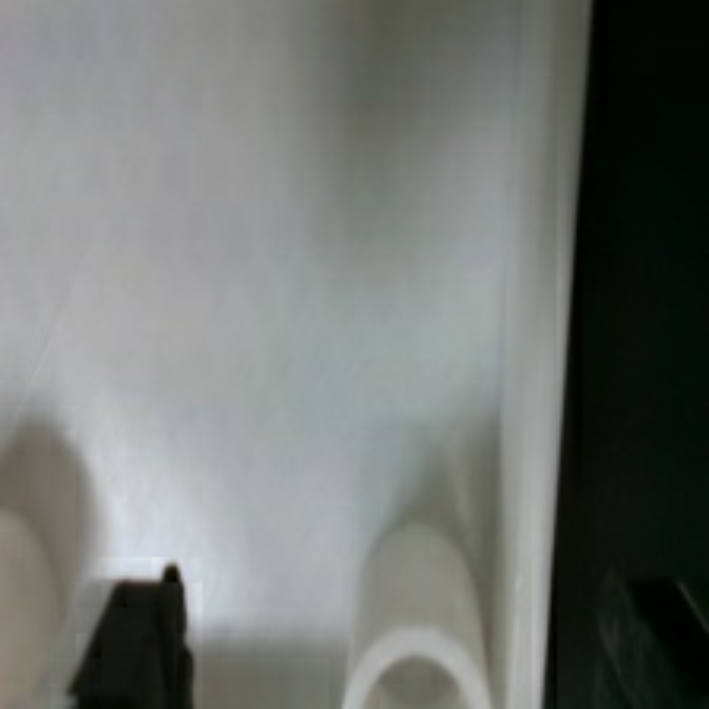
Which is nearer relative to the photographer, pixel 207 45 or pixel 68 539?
pixel 207 45

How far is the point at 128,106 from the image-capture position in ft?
0.398

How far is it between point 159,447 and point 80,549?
0.030 m

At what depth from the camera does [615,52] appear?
0.112 meters

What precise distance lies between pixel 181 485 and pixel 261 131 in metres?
0.058

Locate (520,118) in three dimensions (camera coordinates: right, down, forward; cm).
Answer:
(3.7, -3.0, 11.5)

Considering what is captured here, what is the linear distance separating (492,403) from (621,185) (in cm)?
4.1

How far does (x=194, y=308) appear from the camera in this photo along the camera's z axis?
5.02 inches

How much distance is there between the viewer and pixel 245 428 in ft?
0.430

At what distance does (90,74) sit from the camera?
121 millimetres

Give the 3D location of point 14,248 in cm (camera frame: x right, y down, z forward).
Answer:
(-8.9, -1.4, 12.8)

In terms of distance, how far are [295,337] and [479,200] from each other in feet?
0.160

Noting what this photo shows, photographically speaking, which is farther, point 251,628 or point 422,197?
point 251,628

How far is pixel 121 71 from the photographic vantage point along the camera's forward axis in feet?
0.394

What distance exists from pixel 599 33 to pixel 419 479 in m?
0.072

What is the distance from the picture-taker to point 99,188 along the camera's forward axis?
125mm

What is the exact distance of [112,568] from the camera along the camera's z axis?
0.140 metres

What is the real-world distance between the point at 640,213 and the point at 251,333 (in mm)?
95

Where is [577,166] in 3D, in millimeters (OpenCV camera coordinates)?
(50, -24, 116)

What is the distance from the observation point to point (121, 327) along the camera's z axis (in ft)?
0.425

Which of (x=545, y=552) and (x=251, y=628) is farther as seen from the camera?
(x=251, y=628)
